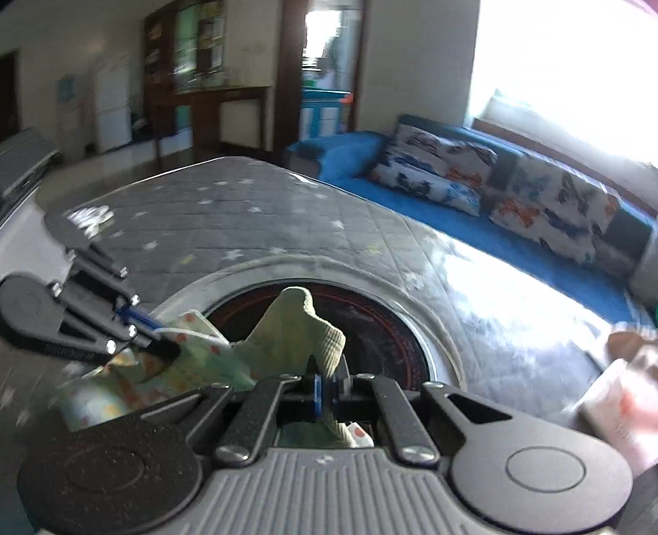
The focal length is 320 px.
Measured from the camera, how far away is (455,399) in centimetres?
7.8

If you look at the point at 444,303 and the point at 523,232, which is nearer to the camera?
the point at 444,303

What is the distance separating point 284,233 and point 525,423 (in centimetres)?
42.4

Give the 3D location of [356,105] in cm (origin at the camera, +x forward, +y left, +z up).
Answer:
(203.5, -19.6, 116.5)

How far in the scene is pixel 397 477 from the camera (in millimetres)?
45

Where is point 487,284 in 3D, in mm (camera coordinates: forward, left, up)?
(403, -223, -21)

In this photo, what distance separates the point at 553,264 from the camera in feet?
3.849

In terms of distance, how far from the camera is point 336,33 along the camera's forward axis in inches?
131.51

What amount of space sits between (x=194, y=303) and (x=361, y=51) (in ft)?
7.215

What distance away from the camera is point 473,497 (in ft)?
0.121

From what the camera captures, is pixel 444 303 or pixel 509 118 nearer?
pixel 444 303

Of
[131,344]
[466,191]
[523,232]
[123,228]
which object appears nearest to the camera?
[131,344]

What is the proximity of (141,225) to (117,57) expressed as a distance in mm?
4374

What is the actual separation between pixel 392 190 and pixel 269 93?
5.541ft

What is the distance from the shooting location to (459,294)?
1.241 ft

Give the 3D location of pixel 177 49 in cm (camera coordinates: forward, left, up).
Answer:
(323.6, 209.9, 309.5)

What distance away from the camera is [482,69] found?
155.2 centimetres

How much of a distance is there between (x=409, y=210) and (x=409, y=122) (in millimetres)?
763

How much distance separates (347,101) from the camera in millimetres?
3457

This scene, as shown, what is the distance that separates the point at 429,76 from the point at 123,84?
3.885 metres

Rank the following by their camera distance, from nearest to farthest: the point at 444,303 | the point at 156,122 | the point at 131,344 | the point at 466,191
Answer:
the point at 131,344, the point at 444,303, the point at 466,191, the point at 156,122

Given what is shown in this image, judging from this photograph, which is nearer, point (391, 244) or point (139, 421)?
point (139, 421)

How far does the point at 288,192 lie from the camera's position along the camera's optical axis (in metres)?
0.589
